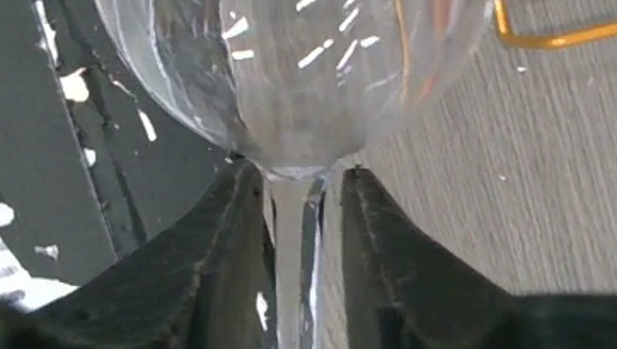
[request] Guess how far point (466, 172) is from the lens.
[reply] Somewhere near 332 millimeters.
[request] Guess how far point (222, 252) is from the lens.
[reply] Somewhere near 108 millimeters.
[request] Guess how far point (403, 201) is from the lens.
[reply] Somewhere near 331 millimeters.
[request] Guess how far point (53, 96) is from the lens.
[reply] Somewhere near 305 millimeters.
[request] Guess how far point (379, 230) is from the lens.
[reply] Somewhere near 106 millimeters.
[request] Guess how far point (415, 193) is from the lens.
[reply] Somewhere near 331 millimeters.
